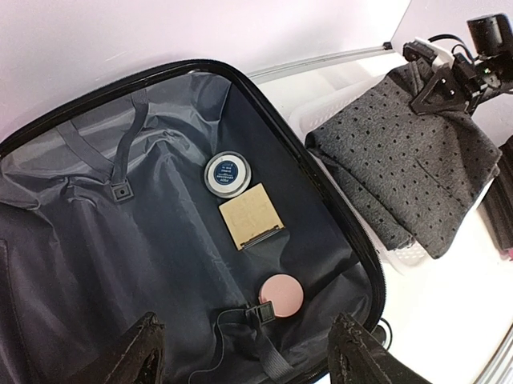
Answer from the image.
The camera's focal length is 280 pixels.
If this photo were rotated a quarter turn anticlockwise, which part would the grey dotted garment @ (417, 168) end up in, top or bottom?
top

To slide the grey dotted garment @ (417, 168) toward the centre of the photo, which side of it should you push on, right or left?
right

